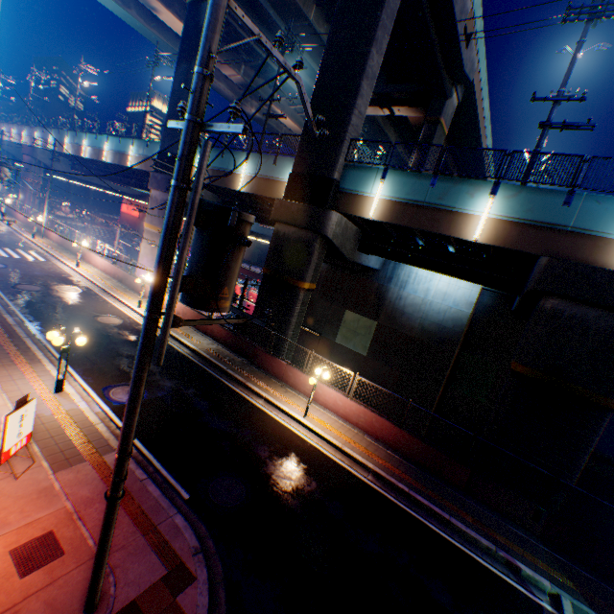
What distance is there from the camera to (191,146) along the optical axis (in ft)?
12.8

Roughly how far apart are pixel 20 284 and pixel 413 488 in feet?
79.6

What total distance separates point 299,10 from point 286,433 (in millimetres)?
30454

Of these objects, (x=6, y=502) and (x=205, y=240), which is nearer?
(x=205, y=240)

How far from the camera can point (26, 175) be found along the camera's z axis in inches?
1623

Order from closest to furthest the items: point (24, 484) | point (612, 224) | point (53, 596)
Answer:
1. point (53, 596)
2. point (24, 484)
3. point (612, 224)

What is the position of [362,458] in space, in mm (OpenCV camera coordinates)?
(2114, 5791, 11766)

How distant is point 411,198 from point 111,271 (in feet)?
78.9

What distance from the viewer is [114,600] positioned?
5.53m

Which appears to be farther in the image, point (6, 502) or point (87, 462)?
point (87, 462)

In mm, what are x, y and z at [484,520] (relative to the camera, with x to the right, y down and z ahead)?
(6037, 7241, 10414)

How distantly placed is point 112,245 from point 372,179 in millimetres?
51374

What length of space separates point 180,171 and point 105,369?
12.0 meters

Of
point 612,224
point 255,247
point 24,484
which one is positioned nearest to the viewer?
point 24,484

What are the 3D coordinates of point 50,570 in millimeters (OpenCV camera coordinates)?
(-4741, 4865, 5672)

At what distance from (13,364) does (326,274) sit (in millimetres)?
21048

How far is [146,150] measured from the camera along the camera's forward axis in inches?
1066

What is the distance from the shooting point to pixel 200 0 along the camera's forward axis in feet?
72.7

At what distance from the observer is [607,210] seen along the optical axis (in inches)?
436

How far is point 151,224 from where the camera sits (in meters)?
25.4

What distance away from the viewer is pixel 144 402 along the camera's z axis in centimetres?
1148

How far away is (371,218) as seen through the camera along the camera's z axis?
15867mm

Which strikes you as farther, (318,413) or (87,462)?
(318,413)
